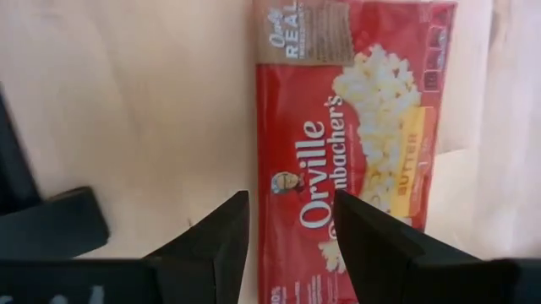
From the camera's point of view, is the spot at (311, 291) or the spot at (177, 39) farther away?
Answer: The spot at (311, 291)
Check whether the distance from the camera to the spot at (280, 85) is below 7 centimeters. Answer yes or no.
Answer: No
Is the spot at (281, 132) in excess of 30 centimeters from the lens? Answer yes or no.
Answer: No
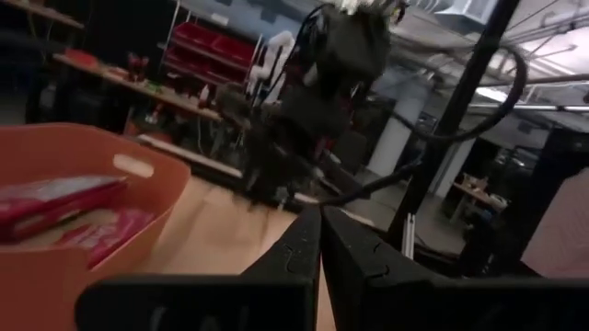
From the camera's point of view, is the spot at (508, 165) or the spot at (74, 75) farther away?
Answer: The spot at (508, 165)
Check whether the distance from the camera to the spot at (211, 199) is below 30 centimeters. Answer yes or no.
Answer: No
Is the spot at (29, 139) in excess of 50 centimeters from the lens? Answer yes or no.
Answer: No
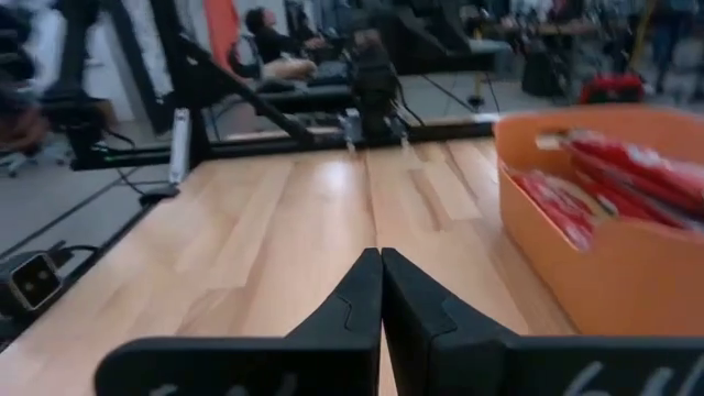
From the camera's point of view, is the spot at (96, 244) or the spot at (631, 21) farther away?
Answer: The spot at (631, 21)
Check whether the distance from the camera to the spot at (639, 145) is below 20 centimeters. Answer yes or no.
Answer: No
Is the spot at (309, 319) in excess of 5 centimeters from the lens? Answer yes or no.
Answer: Yes
